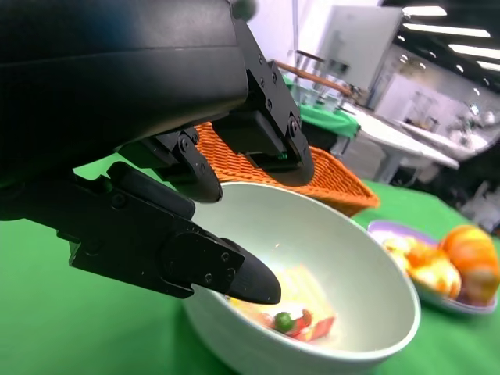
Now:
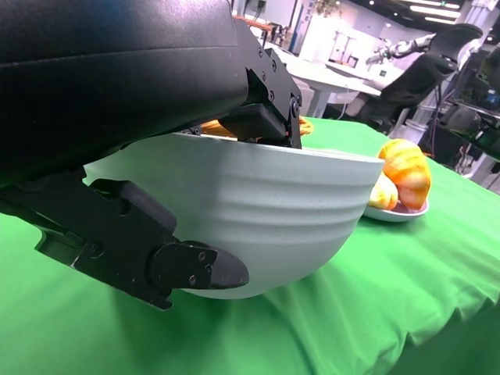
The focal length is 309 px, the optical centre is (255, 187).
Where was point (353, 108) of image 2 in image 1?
[426, 174]
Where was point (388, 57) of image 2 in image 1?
[471, 126]
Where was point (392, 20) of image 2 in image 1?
[481, 86]
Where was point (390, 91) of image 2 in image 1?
[470, 164]
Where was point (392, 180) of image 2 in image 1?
[457, 268]
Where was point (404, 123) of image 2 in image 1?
[483, 195]
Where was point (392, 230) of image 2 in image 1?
[453, 323]
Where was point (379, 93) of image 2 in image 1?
[457, 164]
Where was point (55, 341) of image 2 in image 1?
[135, 360]
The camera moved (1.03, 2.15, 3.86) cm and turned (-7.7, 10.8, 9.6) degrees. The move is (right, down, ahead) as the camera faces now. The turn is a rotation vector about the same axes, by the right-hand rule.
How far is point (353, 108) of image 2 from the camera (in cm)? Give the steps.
In image 1: (426, 174)
Lens distortion: small
Corrected for the turn = (426, 174) rotated by (7.7, -10.8, -9.6) degrees = (352, 113)
Disparity in y = 113 − 108 = 5 px, too small to triangulate
Depth ≈ 199.5 cm
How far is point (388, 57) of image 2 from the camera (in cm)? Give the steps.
In image 1: (471, 126)
Lens distortion: small
Corrected for the turn = (471, 126) rotated by (7.7, -10.8, -9.6) degrees = (385, 61)
Disparity in y = 61 − 57 = 4 px, too small to triangulate
Depth ≈ 245.4 cm
